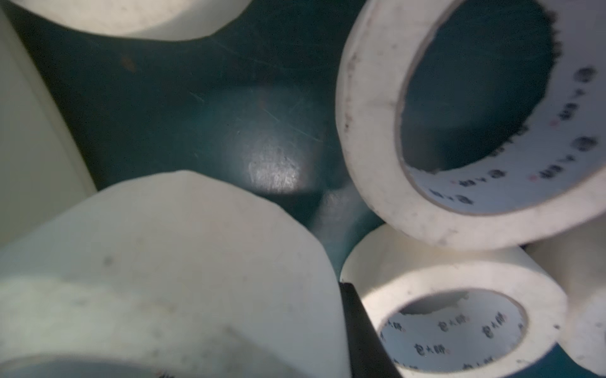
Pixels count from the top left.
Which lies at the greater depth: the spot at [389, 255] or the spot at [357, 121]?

the spot at [389, 255]

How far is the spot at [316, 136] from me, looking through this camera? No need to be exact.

~5in

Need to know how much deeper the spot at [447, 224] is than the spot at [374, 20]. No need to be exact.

~1in

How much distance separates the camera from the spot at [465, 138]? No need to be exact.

~4in

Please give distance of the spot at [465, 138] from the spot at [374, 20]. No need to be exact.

~3in

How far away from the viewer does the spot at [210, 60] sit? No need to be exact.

~4in

